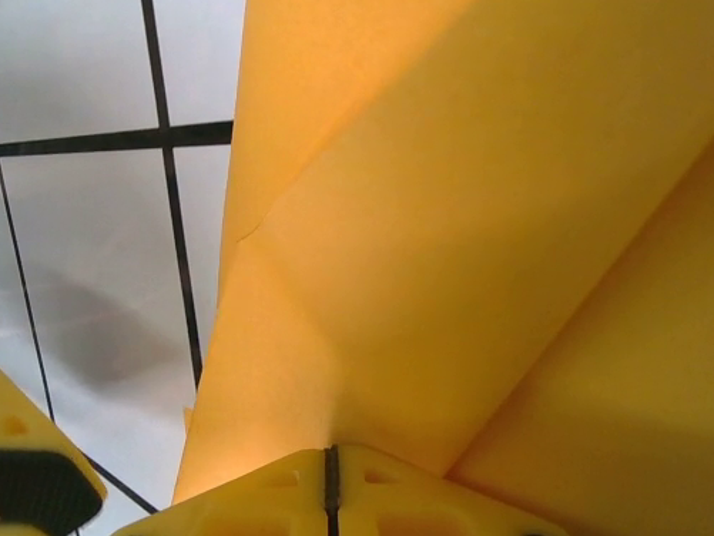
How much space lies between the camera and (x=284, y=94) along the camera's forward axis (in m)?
0.082

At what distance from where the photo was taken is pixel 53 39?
5.00 inches

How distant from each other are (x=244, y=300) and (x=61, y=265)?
0.285ft

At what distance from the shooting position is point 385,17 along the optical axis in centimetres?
6.8

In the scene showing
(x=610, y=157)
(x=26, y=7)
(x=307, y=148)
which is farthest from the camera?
(x=26, y=7)

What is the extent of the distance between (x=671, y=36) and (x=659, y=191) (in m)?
0.015

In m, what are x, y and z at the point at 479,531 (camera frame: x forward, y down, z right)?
(0.065, 0.030, 0.014)

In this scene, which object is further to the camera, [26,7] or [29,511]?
[26,7]

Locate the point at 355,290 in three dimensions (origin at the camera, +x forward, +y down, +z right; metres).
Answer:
(0.081, 0.003, 0.000)

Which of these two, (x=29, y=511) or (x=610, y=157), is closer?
(x=610, y=157)

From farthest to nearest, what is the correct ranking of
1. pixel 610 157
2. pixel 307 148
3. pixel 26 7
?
1. pixel 26 7
2. pixel 307 148
3. pixel 610 157

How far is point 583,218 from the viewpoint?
0.209 ft

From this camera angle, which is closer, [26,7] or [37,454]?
[37,454]

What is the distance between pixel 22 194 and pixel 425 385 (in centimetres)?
14.4

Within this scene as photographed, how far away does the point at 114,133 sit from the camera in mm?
119

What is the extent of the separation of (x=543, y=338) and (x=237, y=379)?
0.191 feet

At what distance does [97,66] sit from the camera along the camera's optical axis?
0.117 m

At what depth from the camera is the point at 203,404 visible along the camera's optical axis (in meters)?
0.113

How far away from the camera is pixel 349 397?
88mm

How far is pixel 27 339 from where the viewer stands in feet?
0.626

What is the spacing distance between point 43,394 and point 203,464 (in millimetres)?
110

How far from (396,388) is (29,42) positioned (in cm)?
12.7

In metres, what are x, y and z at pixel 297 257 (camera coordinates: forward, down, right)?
(0.086, -0.002, -0.009)
